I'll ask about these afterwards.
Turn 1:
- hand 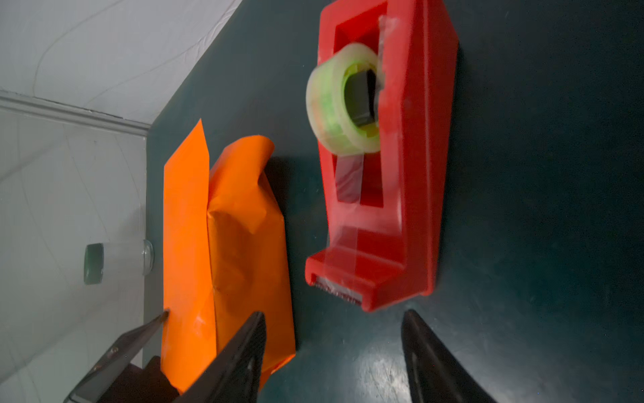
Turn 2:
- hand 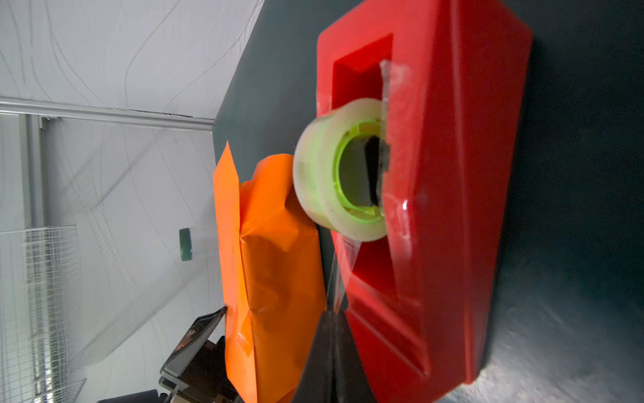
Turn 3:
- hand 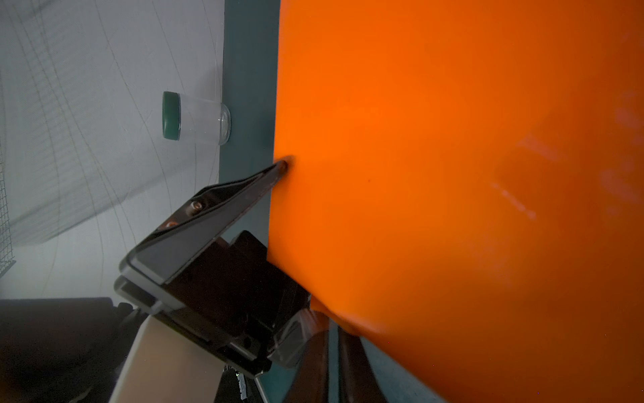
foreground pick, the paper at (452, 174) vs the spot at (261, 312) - The paper at (452, 174).
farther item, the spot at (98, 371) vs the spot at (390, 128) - The spot at (98, 371).
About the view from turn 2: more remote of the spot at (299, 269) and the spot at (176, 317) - The spot at (176, 317).
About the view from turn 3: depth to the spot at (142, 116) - 0.486 meters.
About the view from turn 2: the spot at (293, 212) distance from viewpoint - 0.203 meters.
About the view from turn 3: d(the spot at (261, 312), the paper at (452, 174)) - 0.148 meters.
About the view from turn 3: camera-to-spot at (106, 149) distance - 0.462 meters.
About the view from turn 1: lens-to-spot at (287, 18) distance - 0.261 meters.
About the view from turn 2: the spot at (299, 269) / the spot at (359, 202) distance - 0.155 meters.
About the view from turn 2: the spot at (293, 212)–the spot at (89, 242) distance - 0.721 meters.
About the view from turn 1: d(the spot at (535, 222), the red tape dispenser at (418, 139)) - 0.075 meters.
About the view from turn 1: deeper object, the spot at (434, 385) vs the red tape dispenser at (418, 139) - The red tape dispenser at (418, 139).
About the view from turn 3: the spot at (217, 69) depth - 0.551 meters.
